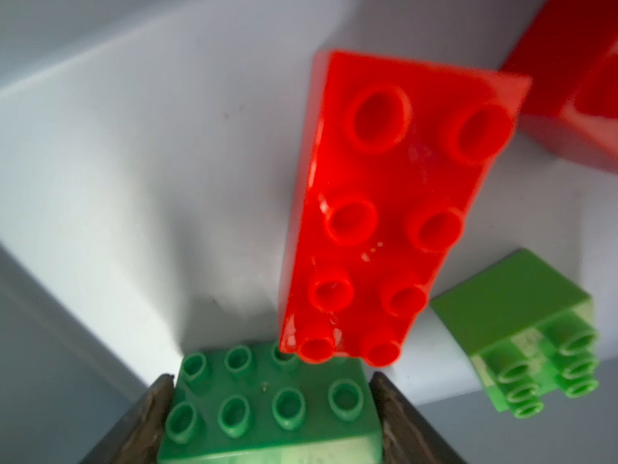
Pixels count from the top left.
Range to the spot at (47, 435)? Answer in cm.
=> 7.5
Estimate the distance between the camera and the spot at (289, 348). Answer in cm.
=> 6.7
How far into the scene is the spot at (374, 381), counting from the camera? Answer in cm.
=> 8.8
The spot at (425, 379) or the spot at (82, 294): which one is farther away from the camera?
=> spot at (425, 379)
